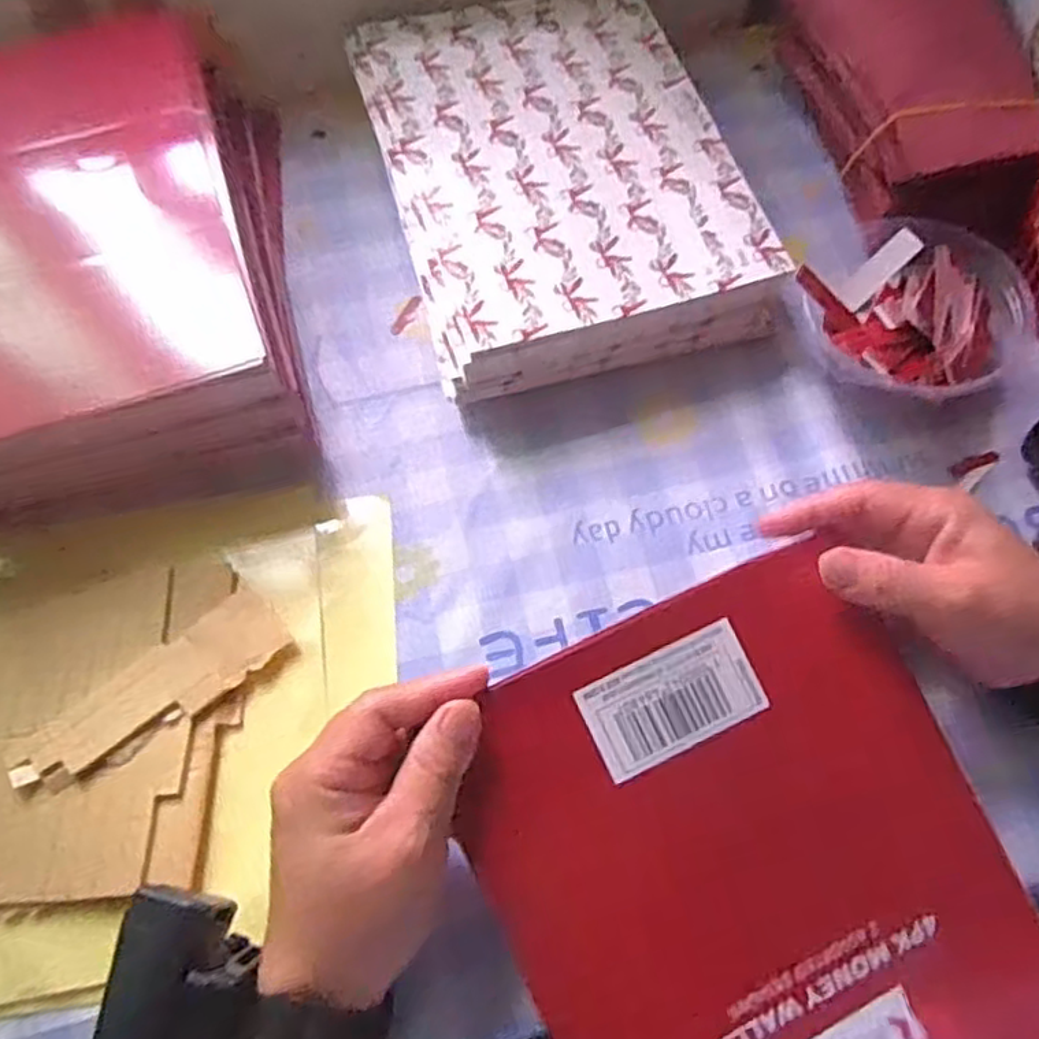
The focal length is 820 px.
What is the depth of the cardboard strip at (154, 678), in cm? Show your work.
Edges: (18, 791), (276, 612)
Physical size ≈ 14.2 cm
Size in the image = √((276 - 18)² + (791 - 612)²) = 314 px
Distance from the camera = focal length × physical size / size in the image = 820 × 14.2 / 314 = 37.1 cm
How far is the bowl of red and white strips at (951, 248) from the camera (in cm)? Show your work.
Edges: (799, 310), (1029, 310)
Physical size ≈ 12.4 cm
Size in the image = 1029 - 799 = 230 px
Distance from the camera = focal length × physical size / size in the image = 820 × 12.4 / 230 = 44.2 cm
